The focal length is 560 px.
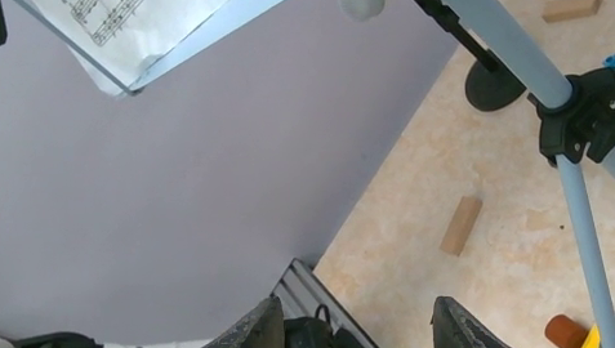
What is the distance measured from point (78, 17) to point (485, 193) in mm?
516

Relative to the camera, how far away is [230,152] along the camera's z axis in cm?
85.6

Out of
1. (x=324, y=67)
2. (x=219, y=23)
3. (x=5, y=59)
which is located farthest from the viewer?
(x=324, y=67)

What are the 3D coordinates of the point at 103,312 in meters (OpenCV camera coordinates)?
(-0.301, 0.208, 0.852)

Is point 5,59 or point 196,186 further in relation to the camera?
point 196,186

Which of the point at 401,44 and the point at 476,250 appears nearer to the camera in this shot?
the point at 476,250

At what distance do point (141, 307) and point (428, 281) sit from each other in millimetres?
450

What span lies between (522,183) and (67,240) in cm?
61.1

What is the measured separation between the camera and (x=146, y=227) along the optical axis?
84.0 cm

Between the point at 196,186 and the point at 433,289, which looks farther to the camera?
the point at 196,186

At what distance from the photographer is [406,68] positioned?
0.931 metres

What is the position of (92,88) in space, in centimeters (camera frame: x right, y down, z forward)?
(-27.1, -10.7, 75.8)

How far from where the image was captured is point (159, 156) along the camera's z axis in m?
0.817

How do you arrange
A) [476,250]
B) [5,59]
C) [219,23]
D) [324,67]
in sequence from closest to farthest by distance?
[219,23], [476,250], [5,59], [324,67]

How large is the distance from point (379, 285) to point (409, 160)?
0.659 feet

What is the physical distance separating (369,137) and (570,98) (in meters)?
0.636

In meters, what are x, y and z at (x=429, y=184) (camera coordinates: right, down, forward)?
(0.175, 0.016, 0.783)

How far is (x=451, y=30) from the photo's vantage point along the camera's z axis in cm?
70.8

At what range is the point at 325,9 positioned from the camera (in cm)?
84.8

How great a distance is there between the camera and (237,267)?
918mm

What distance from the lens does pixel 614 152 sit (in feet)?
1.120

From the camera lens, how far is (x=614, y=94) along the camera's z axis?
30.1 cm

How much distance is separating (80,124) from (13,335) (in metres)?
0.317
